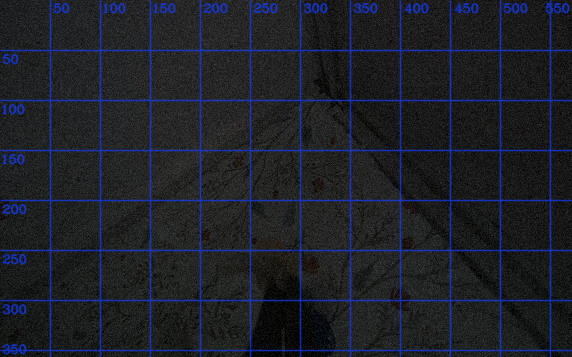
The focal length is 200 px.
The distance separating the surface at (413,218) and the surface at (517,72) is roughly 0.114 m.
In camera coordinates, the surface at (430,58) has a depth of 0.166 m.
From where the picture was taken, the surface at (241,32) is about 0.222 m away.
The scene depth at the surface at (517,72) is 0.122 m.
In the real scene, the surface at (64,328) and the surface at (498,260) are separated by 0.490 m, point to point.
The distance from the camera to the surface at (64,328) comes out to 0.249 m.
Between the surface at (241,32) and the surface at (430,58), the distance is 0.187 m.
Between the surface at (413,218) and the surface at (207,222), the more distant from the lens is the surface at (207,222).
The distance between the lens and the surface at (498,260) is 0.186 m.
